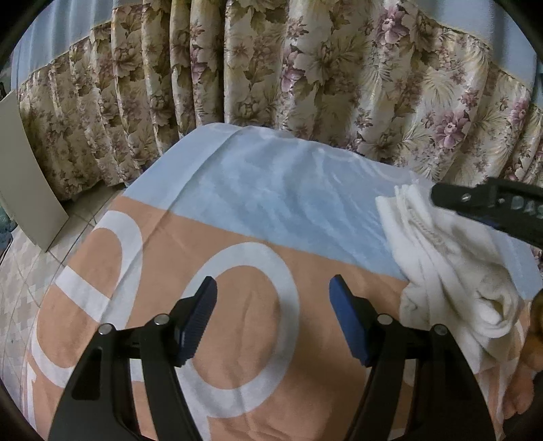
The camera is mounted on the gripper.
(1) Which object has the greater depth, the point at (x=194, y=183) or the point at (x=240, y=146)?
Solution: The point at (x=240, y=146).
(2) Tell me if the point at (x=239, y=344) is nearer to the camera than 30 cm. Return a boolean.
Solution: True
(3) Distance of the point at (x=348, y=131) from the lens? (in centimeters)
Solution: 54.5 cm.
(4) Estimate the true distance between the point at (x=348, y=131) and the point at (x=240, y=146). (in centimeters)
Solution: 39.4 cm.
